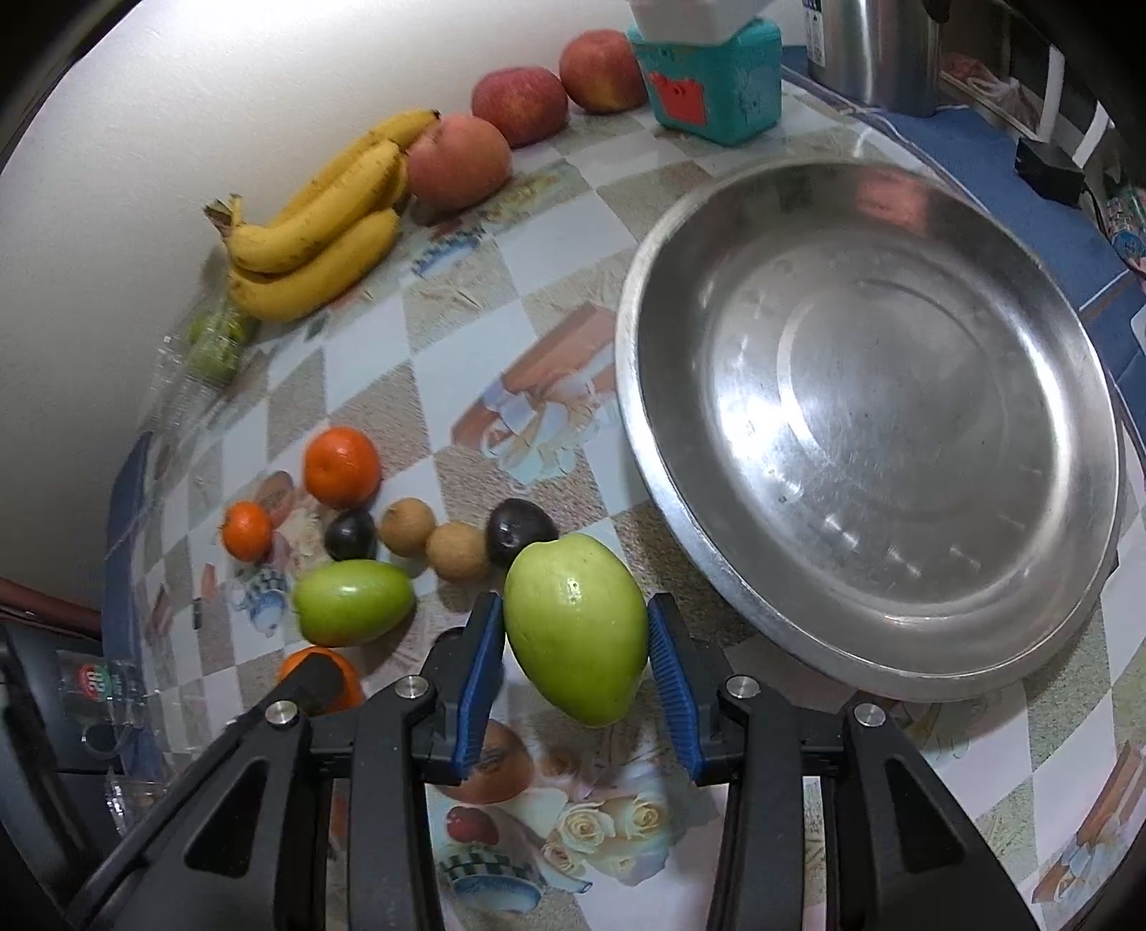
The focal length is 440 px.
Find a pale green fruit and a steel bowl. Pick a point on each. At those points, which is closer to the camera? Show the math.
Pale green fruit: at (574, 606), depth ≈ 10.6 cm
Steel bowl: at (869, 412), depth ≈ 14.3 cm
Depths: 10.6 < 14.3
Answer: pale green fruit
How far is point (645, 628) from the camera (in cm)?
11.4
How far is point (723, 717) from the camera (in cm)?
7.2
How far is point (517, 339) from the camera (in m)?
0.202
